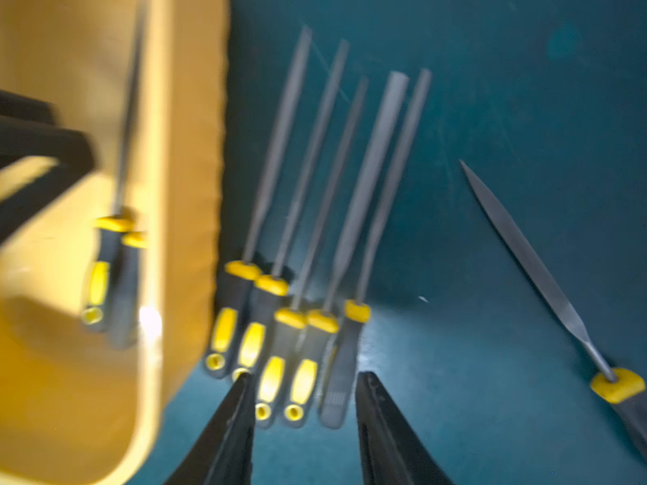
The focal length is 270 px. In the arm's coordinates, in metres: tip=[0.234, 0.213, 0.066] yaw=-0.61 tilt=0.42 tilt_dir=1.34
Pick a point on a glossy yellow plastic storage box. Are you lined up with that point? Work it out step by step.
Glossy yellow plastic storage box: at (29, 405)
Where the gripper would land: (307, 340)
Offset right in the picture ≈ -0.133 m
Offset up in the picture ≈ -0.028 m
Picture right, in the arm's axes = (cos(yaw), sin(yaw)) = (cos(-0.61), sin(-0.61)) = (0.820, -0.573)
Picture up, in the arm's axes = (-sin(yaw), cos(yaw)) = (0.573, 0.820)
Move = offset right × picture right + offset up × picture up = -0.133 × (0.820, -0.573) + (-0.028) × (0.573, 0.820) = (-0.125, 0.053) m
Goal = tip + move = (0.234, 0.213) + (-0.125, 0.053) = (0.109, 0.266) m
Distance to move = √((-0.125)² + 0.053²) = 0.136 m
Lined up (within 0.02 m)? 0.136 ≥ 0.02, so no
